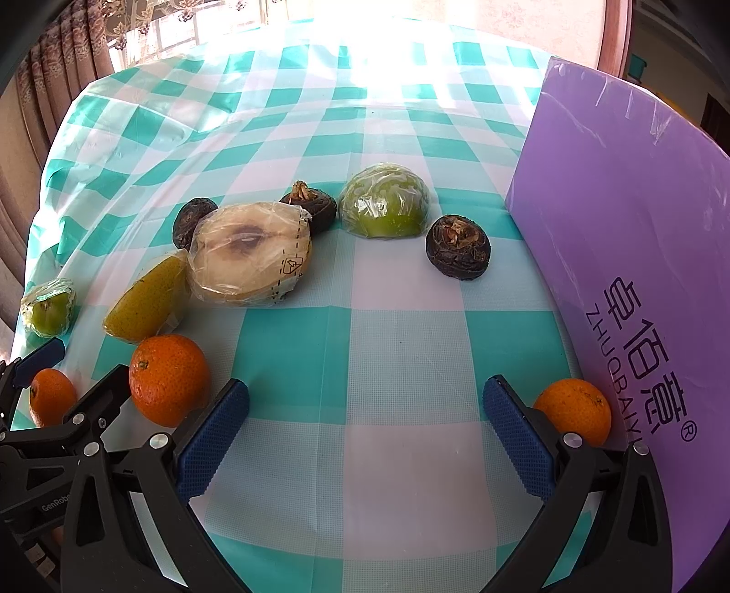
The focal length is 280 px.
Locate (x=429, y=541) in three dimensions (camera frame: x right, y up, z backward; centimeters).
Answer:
(2.3, -8.8, -7.4)

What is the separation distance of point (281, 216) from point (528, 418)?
0.14 meters

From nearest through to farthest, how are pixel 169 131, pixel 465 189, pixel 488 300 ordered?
pixel 488 300
pixel 465 189
pixel 169 131

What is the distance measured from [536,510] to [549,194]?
0.16 metres

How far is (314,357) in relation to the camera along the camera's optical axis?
12.2cm

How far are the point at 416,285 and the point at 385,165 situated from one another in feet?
0.25

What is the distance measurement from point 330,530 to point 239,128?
1.413ft

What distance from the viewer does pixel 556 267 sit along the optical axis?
12.6 centimetres

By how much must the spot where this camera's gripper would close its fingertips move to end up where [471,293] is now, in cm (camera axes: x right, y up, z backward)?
(5.4, 4.2, -1.2)

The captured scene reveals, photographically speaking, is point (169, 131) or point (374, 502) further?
point (169, 131)

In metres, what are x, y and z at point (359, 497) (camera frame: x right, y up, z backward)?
(-0.003, -0.073, -0.087)

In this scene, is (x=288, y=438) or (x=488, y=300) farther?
(x=488, y=300)

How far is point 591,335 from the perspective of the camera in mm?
98

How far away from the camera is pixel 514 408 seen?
8.1cm

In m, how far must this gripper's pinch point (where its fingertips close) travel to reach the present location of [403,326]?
0.03

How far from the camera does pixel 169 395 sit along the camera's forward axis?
0.08 meters

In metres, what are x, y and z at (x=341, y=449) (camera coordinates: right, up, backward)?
(-0.010, -0.057, -0.098)

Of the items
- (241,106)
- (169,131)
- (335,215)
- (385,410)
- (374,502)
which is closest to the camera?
(374,502)

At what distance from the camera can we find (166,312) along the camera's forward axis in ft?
0.34

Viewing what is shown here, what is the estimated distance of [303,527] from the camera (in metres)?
0.08

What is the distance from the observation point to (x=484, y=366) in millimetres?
118

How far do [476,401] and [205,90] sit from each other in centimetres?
58.7

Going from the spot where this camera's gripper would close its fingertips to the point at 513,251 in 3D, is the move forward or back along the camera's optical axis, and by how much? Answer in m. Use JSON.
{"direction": "forward", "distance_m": 0.031}

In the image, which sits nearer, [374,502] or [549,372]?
[374,502]

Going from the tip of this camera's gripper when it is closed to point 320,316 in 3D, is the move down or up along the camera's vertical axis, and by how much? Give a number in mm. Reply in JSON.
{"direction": "up", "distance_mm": 30}

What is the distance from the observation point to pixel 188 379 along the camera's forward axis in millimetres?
91

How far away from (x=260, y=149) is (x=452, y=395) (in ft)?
0.94
